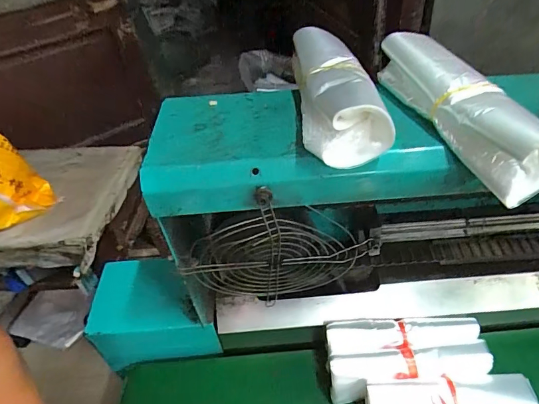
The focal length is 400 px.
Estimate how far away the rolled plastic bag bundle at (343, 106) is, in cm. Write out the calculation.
Opposite edges: (297, 30), (364, 164)
Physical size: about 14.9 cm
Apparent size = sqrt((364 - 297)^2 + (164 - 30)^2) = 150 px
Depth = focal length * physical size / apparent size = 400 * 14.9 / 150 = 39.7 cm
